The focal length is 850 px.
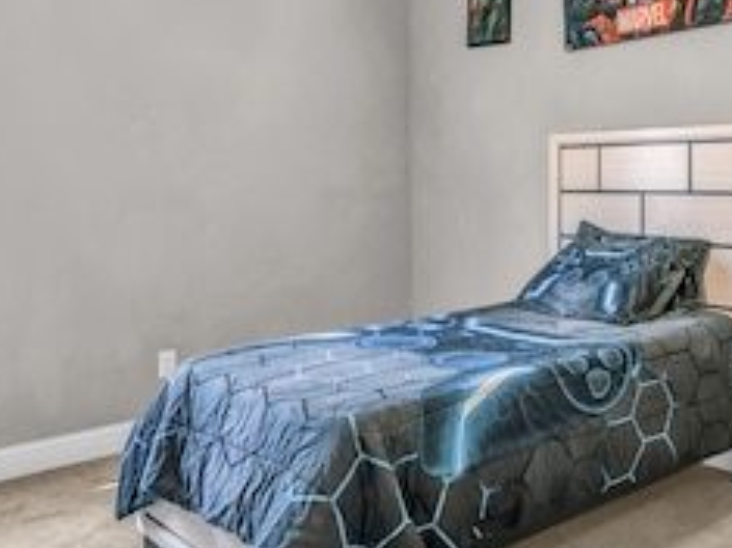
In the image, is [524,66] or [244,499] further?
[524,66]

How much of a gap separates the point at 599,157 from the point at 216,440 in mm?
2157

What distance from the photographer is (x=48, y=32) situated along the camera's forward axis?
361cm

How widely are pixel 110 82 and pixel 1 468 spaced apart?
163 cm

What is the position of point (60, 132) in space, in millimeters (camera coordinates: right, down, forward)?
(-1232, -600, 3680)

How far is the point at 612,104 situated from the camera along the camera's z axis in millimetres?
3666

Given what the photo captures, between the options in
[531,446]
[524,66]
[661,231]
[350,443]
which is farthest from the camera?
[524,66]

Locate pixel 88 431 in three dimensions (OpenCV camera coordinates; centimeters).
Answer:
(-114, 65, 386)

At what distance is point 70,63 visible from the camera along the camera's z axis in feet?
12.1

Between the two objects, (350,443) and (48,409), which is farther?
(48,409)

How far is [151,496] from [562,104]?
2478 mm

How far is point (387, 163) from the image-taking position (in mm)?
4699

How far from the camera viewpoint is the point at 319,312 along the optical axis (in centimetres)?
450

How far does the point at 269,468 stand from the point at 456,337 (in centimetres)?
97

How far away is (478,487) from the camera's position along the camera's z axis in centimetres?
226

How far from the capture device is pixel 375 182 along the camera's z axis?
4.67 metres

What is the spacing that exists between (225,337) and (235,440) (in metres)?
1.98

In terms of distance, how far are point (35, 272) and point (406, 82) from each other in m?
2.16

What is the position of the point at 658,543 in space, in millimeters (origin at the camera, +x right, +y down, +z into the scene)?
(968, 875, 2727)

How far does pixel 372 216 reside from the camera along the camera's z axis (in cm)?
467

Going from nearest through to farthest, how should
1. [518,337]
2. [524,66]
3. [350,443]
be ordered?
[350,443] → [518,337] → [524,66]

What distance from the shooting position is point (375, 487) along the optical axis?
1.99 m
